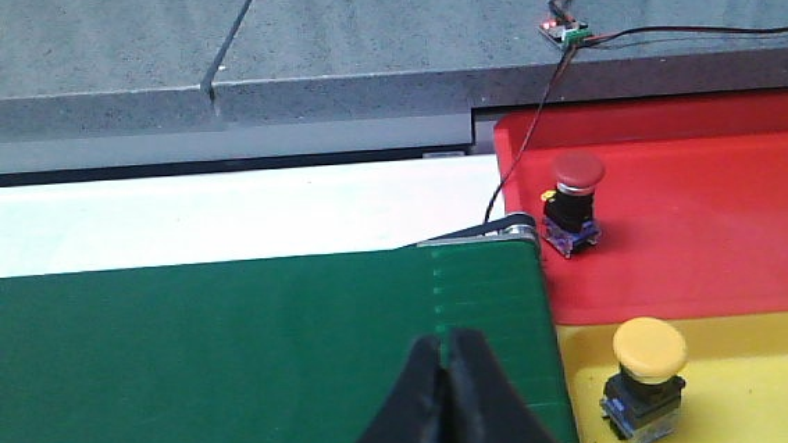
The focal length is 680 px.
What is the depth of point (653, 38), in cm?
58.3
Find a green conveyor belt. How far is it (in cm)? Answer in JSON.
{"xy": [242, 365], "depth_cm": 37.7}
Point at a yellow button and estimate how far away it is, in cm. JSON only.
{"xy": [649, 347], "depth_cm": 35.6}
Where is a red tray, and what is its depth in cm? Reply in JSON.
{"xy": [742, 203], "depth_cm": 54.8}
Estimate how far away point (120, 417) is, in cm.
35.6
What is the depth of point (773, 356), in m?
0.431
